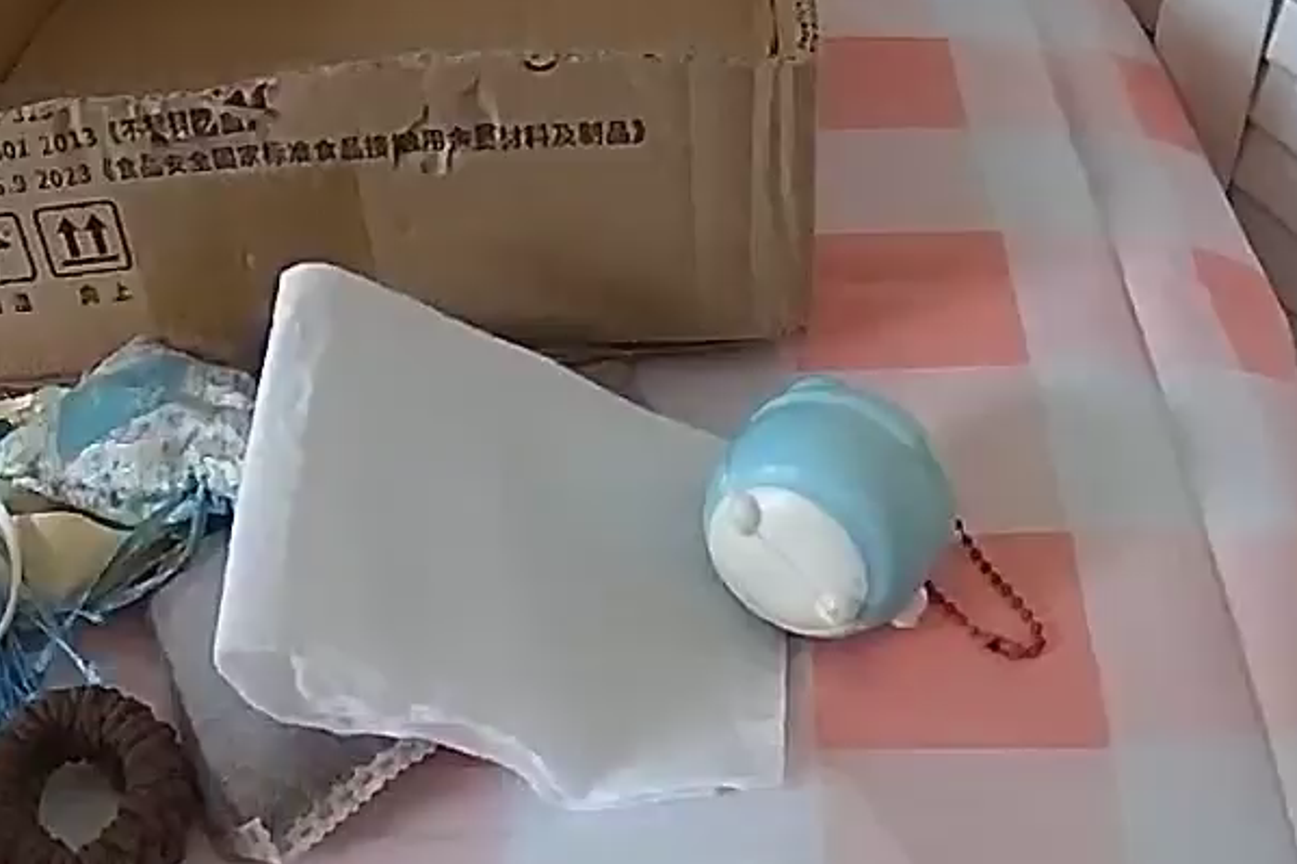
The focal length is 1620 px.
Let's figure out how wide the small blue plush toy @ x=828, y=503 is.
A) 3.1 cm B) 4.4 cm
B)

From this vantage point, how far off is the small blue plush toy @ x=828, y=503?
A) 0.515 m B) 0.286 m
B)

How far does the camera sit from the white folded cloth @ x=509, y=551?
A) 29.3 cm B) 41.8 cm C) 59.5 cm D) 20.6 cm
A)

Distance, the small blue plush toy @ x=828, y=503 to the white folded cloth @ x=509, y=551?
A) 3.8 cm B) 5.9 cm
B)

